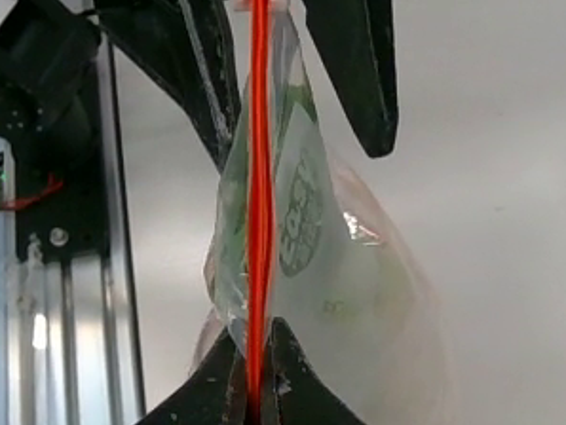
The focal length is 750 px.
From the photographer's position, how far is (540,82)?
0.609 m

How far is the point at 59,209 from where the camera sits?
568mm

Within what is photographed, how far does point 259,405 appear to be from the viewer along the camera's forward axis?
0.101 meters

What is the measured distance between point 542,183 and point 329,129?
6.61 inches

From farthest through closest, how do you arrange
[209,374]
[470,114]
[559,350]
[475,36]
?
[475,36] → [470,114] → [559,350] → [209,374]

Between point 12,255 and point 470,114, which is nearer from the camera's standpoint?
point 12,255

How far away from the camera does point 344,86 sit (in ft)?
0.618

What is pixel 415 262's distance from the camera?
1.653 feet

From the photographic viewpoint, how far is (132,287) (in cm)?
54.4

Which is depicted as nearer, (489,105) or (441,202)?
(441,202)

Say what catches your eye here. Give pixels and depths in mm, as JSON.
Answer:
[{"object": "red strip", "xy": [259, 152], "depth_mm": 125}]

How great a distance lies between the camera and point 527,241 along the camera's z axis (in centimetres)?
54.0

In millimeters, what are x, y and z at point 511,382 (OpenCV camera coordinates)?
(152, 113, 491)

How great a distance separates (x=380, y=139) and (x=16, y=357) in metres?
0.421

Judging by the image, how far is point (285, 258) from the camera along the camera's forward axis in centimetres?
15.0

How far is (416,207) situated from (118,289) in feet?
0.749

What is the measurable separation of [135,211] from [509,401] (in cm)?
30.3

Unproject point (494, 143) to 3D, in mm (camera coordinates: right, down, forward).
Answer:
(165, -54, 583)
